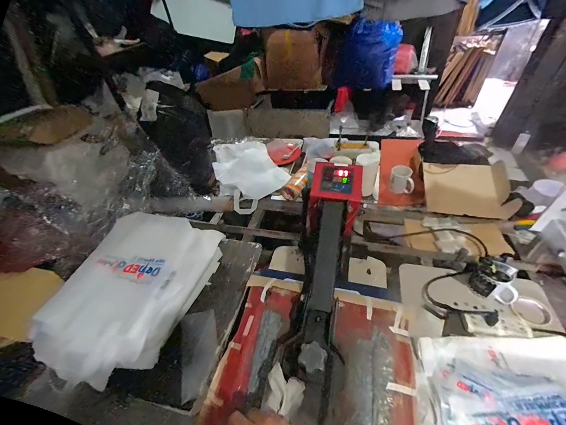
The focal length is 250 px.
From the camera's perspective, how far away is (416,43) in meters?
2.04

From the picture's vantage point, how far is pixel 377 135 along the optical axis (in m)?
2.20

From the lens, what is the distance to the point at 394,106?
211.7cm

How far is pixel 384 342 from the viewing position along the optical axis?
52.9cm

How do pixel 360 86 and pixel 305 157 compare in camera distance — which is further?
pixel 360 86

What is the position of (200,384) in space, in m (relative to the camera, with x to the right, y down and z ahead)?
(-0.223, 0.464, 0.667)

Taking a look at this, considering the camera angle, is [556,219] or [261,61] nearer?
[556,219]

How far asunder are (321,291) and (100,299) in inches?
27.15

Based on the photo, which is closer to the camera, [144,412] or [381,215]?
[144,412]

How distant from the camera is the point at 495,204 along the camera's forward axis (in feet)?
2.99

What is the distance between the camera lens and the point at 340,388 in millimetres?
487

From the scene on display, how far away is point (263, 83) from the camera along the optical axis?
199.2cm

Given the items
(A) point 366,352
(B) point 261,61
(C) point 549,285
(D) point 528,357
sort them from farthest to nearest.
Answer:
(B) point 261,61, (C) point 549,285, (D) point 528,357, (A) point 366,352

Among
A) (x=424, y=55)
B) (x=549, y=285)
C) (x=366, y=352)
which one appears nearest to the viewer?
(x=366, y=352)

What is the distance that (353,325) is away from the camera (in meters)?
0.55

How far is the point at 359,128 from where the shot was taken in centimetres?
212.6

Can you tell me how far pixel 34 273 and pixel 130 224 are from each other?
0.31m

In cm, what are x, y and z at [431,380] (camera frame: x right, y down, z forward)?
(36.6, 41.3, 60.9)

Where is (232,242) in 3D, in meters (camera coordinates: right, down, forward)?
(-0.203, 0.120, 0.997)

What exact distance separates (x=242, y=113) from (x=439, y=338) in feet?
6.54

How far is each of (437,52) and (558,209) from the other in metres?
1.77

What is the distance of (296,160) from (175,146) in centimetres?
62.5

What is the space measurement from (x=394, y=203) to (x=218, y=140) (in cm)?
108.4
